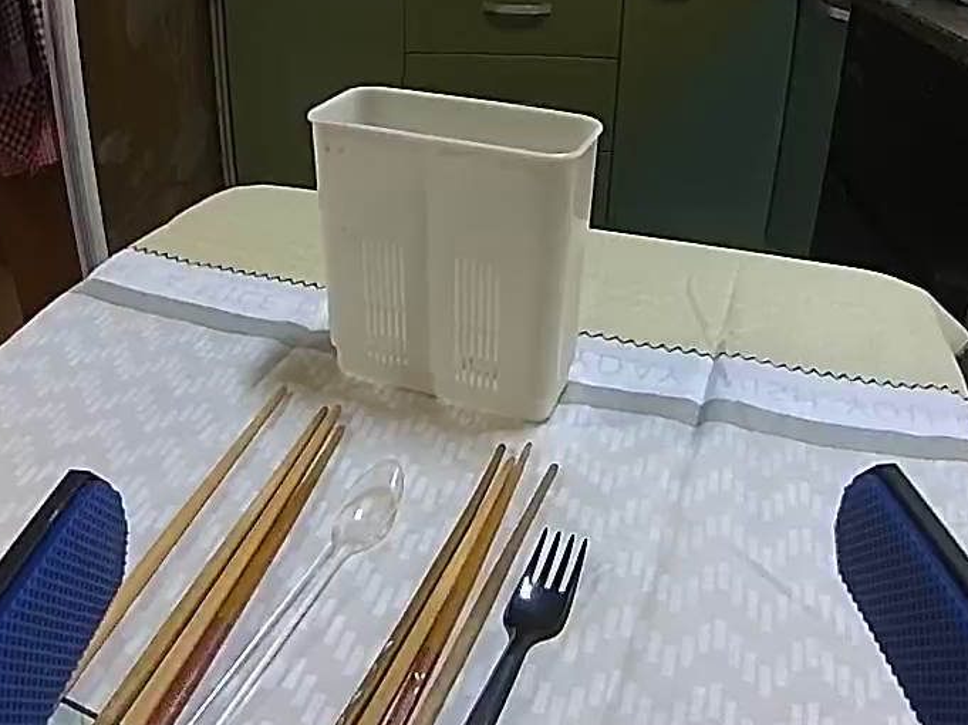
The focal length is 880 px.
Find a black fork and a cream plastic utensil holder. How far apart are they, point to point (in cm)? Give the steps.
Black fork: at (536, 609), depth ≈ 35.0 cm
Cream plastic utensil holder: at (449, 205), depth ≈ 42.6 cm
Difference in the image plane ≈ 17.8 cm
Depth difference = 42.6 − 35.0 = 7.6 cm
Total distance = √(difference in the image plane² + depth difference²) = √(17.8² + 7.6²) = 19.4 cm
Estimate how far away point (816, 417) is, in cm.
47.2
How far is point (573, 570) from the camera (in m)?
0.368
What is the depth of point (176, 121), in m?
1.663
